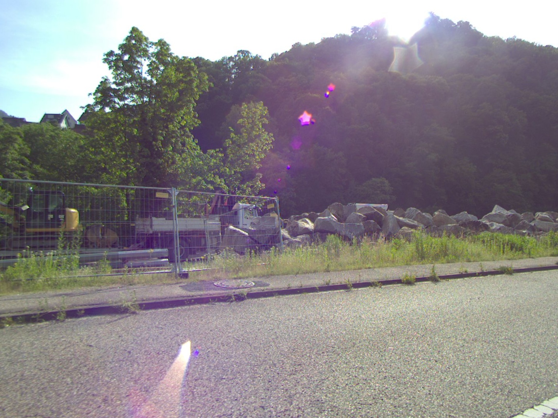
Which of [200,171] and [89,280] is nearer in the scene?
[89,280]

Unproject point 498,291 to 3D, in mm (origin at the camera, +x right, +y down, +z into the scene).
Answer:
(4377, 1594, 7812)

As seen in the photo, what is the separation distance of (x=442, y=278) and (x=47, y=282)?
838cm

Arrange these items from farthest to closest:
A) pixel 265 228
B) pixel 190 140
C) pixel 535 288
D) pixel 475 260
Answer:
pixel 190 140
pixel 265 228
pixel 475 260
pixel 535 288

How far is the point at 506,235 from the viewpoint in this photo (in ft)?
52.7

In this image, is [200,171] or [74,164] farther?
[200,171]

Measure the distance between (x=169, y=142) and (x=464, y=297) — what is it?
911 inches

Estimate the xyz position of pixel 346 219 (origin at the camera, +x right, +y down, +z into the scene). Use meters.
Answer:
(2.90, 0.46, 16.72)

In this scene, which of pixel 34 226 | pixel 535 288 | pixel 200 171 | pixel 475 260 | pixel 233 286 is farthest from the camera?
pixel 200 171

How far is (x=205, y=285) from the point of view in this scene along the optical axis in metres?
6.99

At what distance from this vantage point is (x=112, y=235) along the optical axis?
58.6 ft

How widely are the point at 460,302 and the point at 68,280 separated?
7070mm

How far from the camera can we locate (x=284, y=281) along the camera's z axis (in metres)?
7.61

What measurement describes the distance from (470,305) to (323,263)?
3.77 m

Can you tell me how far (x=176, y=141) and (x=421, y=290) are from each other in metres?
21.4

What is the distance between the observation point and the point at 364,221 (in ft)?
52.6

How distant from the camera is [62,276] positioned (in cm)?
701

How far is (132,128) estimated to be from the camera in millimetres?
29002

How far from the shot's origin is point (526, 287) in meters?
8.53

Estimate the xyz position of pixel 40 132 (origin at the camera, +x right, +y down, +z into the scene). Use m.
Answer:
(-41.56, -12.93, 64.45)

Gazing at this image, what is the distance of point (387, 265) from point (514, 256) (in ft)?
20.8

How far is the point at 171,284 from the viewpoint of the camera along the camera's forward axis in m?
6.99

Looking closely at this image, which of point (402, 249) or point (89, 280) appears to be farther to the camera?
point (402, 249)
